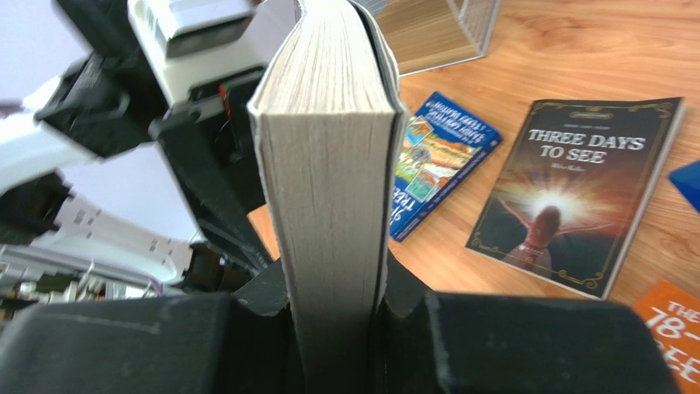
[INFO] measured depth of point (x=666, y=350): 10.4 inches
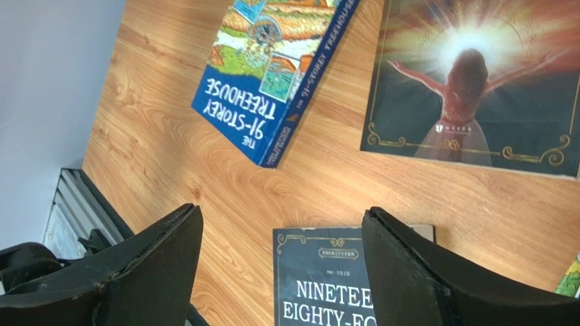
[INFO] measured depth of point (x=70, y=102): 28.5 inches
